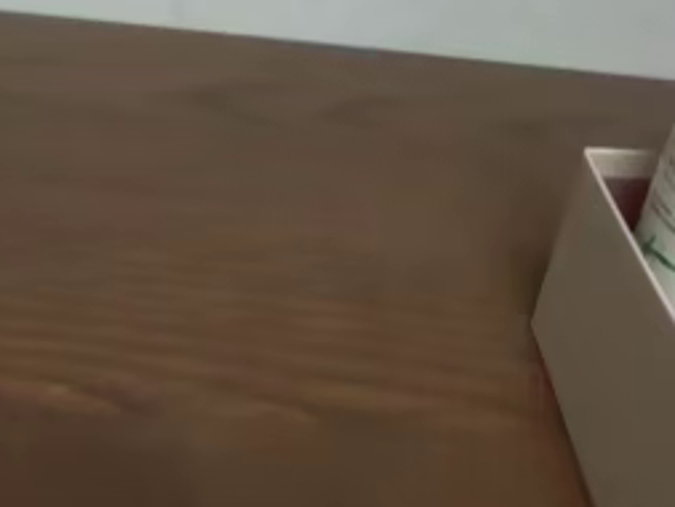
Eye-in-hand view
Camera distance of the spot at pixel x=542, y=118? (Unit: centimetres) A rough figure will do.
~55 centimetres
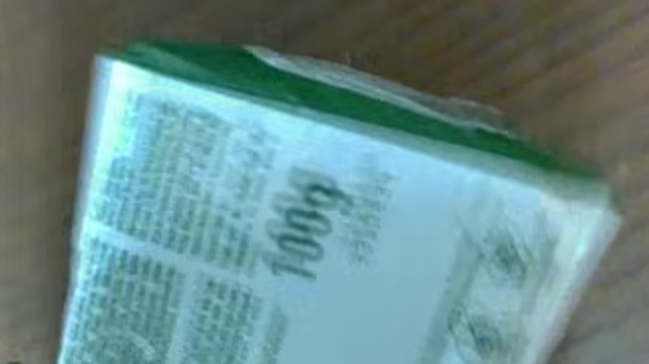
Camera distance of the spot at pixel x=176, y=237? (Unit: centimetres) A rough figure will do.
~7 centimetres
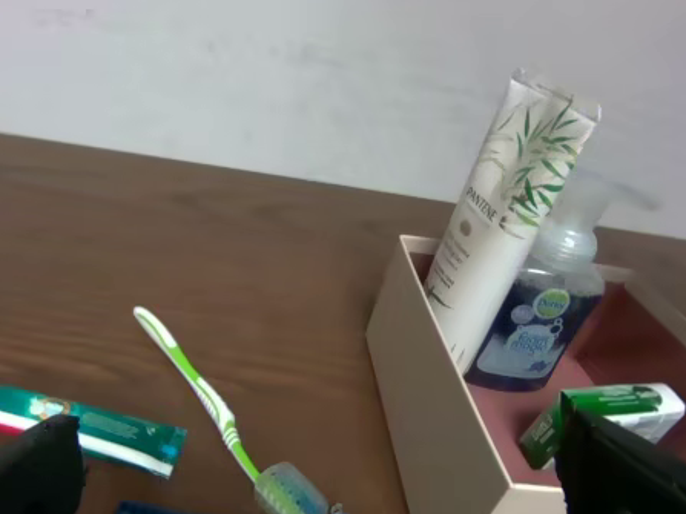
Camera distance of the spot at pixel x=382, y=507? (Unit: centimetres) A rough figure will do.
~27 centimetres
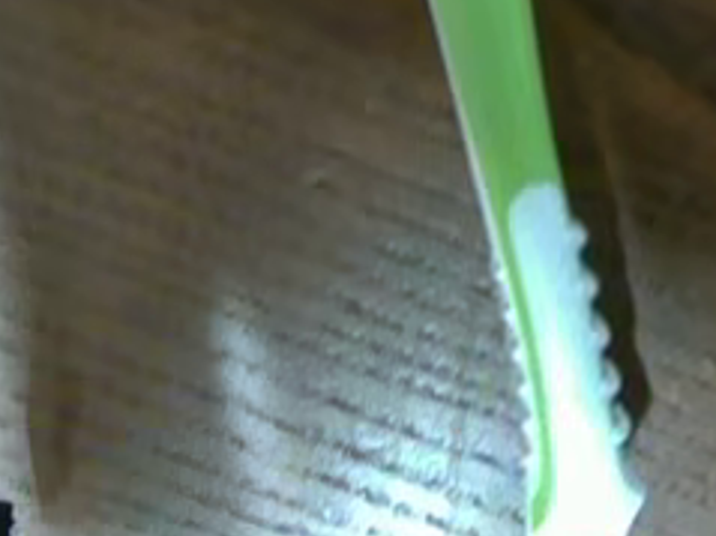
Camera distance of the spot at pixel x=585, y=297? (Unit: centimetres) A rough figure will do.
~9 centimetres
